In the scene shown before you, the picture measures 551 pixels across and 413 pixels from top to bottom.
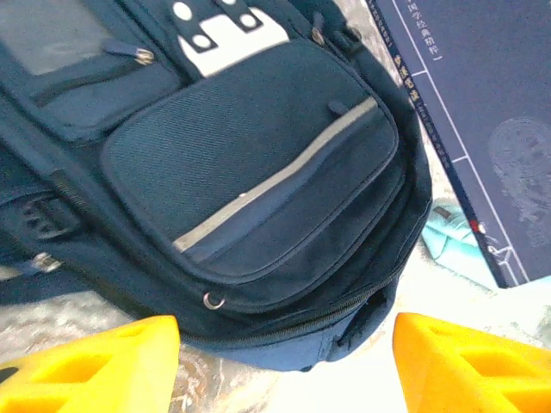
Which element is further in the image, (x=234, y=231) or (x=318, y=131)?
(x=318, y=131)

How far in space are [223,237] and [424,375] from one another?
17.3 centimetres

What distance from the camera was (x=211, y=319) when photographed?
22.6cm

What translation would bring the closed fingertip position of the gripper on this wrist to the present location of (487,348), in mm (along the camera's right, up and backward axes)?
(42, 5, 23)

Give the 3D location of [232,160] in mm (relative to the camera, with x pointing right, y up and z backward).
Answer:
(-35, 35, -255)

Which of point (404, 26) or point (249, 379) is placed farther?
point (249, 379)

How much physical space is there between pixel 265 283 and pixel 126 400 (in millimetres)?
181

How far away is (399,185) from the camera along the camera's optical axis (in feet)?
0.99

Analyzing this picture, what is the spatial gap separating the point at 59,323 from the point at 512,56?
0.32m

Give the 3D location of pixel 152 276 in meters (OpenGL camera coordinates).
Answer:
(-0.082, -0.045, -0.216)

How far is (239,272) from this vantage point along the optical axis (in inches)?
8.89

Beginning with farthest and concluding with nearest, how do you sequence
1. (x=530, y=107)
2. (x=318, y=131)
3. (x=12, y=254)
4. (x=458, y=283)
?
(x=458, y=283), (x=318, y=131), (x=12, y=254), (x=530, y=107)

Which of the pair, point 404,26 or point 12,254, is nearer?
point 404,26

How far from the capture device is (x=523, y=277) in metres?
0.16

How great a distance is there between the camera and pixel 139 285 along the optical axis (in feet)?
0.69

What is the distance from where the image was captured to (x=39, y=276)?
223 mm

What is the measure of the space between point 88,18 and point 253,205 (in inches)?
8.76

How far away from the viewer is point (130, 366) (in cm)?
6.7

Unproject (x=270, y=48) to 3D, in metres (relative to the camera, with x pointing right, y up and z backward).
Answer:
(-0.009, 0.151, -0.320)

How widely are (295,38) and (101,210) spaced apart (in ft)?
0.84

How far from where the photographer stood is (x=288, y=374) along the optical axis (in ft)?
0.89

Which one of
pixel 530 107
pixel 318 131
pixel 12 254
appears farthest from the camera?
pixel 318 131

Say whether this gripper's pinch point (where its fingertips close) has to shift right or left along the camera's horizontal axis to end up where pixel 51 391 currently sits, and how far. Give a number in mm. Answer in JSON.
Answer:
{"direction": "left", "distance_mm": 41}

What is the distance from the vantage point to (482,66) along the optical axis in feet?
0.56

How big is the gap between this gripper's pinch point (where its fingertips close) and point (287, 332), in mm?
130

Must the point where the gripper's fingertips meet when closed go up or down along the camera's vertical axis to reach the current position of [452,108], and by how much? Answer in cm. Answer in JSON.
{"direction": "up", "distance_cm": 8.5}

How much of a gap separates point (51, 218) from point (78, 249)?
27 millimetres
